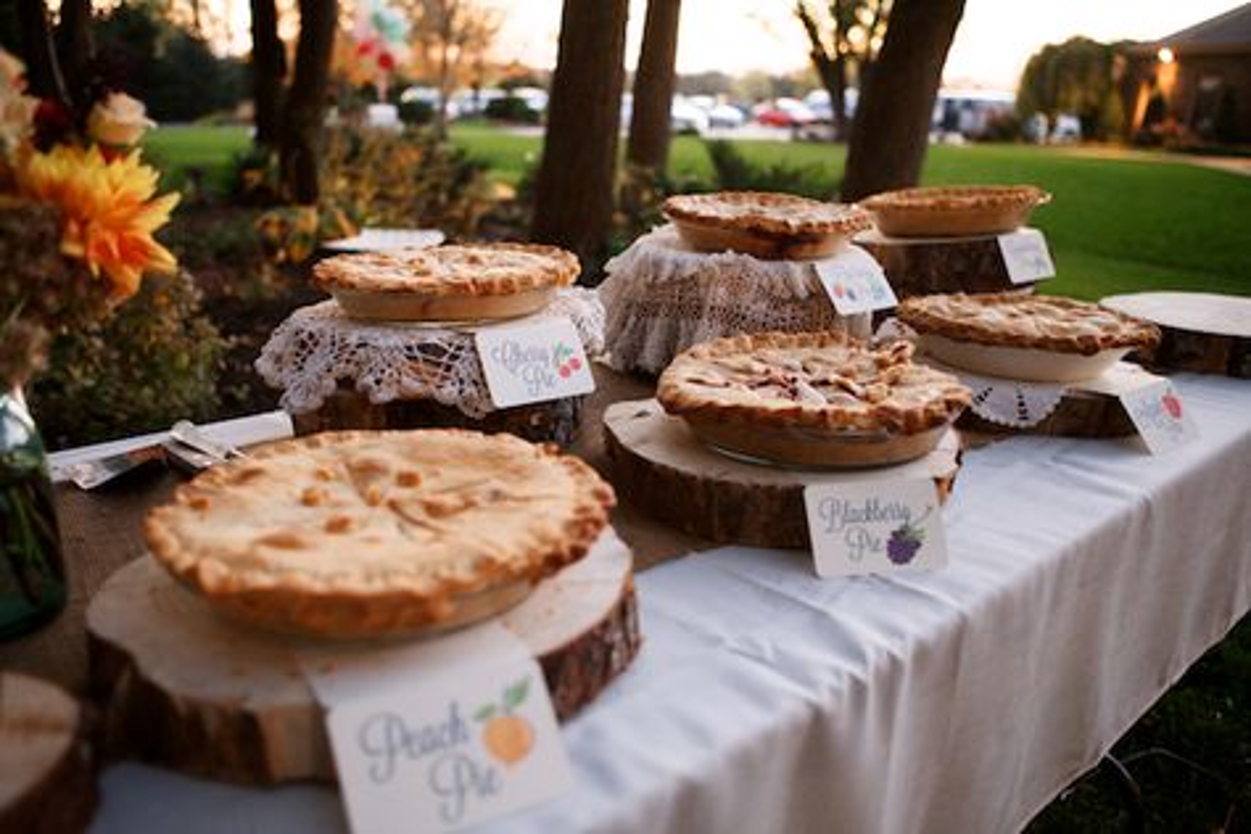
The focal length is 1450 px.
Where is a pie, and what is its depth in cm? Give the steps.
Location: (378, 531)
Endpoints: (151, 547), (610, 505)
Span in the image = sqrt((610 - 151)**2 + (547 - 505)**2) = 461 px
True span ~ 27.2 cm
Depth = focal length * true span / span in the image = 1450 * 27.2 / 461 = 85.6 cm
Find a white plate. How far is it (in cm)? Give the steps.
Location: (1020, 360)
Endpoints: (922, 347), (1112, 365)
Span in the image = sqrt((1112 - 922)**2 + (365 - 347)**2) = 191 px
True span ~ 17.4 cm
Depth = focal length * true span / span in the image = 1450 * 17.4 / 191 = 132.1 cm
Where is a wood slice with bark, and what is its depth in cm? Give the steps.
Location: (267, 695)
Endpoints: (98, 695), (637, 626)
Span in the image = sqrt((637 - 98)**2 + (695 - 626)**2) = 543 px
True span ~ 30.6 cm
Depth = focal length * true span / span in the image = 1450 * 30.6 / 543 = 81.7 cm
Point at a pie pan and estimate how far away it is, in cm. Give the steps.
Location: (814, 444)
Endpoints: (692, 431), (932, 449)
Span in the image = sqrt((932 - 692)**2 + (449 - 431)**2) = 241 px
True span ~ 17.8 cm
Depth = focal length * true span / span in the image = 1450 * 17.8 / 241 = 107.1 cm
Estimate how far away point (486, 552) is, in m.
0.821
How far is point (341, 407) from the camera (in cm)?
116.0
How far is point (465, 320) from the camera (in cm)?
117.9
